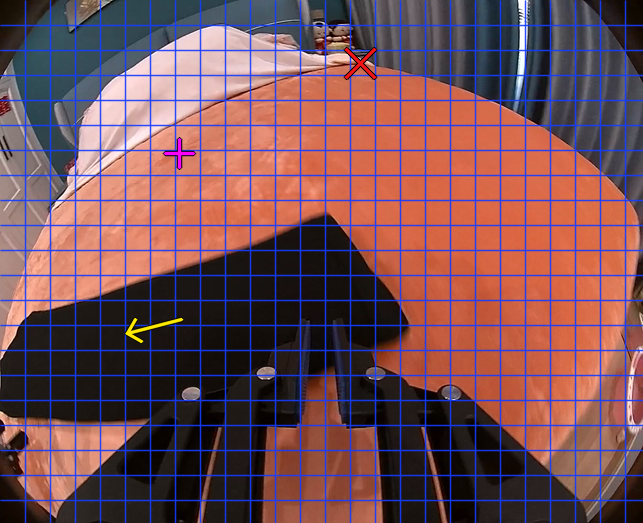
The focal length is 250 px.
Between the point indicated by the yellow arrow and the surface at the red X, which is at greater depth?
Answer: surface at the red X
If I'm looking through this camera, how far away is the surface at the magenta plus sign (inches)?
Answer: 18.6
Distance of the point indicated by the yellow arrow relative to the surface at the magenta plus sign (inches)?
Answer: 18.0
